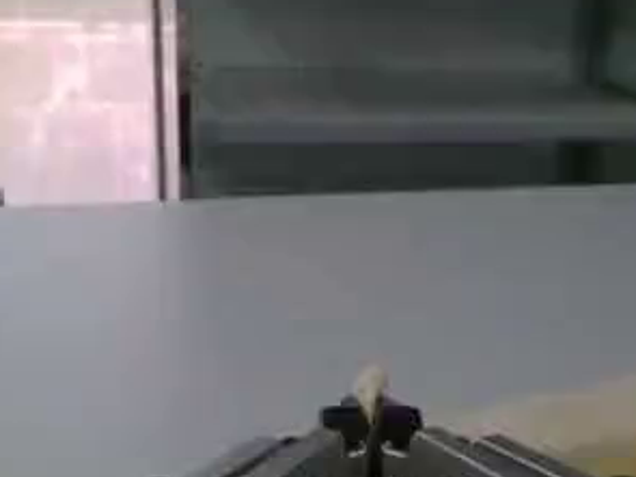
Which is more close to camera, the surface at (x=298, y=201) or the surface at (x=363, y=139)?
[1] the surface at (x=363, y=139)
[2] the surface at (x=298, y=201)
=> [2] the surface at (x=298, y=201)
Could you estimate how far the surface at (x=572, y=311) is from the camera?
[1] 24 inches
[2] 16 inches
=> [2] 16 inches
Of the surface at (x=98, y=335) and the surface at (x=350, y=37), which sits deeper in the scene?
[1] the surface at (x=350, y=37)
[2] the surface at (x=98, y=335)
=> [1] the surface at (x=350, y=37)
